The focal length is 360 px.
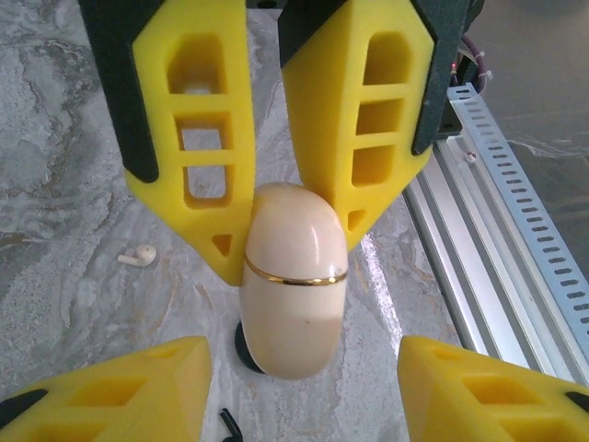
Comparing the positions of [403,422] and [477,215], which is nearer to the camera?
[403,422]

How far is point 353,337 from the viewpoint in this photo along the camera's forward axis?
0.286 meters

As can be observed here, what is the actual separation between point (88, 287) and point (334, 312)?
279 millimetres

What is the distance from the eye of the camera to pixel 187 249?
309 millimetres

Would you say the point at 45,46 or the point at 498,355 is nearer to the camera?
the point at 498,355

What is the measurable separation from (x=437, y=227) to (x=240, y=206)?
298mm

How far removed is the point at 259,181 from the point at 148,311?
0.491ft

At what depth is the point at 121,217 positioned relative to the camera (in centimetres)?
31.8

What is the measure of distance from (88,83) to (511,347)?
48.4 cm

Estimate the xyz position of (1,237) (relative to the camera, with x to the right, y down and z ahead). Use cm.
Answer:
(-25.1, 1.3, 30.1)

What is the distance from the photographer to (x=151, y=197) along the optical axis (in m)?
0.072

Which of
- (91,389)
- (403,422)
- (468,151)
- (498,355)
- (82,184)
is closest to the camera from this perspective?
(91,389)

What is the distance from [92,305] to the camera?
28.1cm

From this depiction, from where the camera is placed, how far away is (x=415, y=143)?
85mm

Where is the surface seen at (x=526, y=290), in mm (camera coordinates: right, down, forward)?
(201, 61, 316)

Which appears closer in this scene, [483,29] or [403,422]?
[403,422]

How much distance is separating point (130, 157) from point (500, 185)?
1.259ft

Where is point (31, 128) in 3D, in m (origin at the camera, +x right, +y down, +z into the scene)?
(-0.265, -0.092, 0.355)

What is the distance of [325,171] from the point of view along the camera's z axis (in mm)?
90

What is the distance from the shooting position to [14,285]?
28.3 centimetres

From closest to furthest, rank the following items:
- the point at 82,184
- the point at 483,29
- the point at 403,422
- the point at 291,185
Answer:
the point at 291,185
the point at 403,422
the point at 82,184
the point at 483,29

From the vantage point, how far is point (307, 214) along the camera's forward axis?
3.03 inches

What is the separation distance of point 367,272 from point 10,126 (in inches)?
14.69
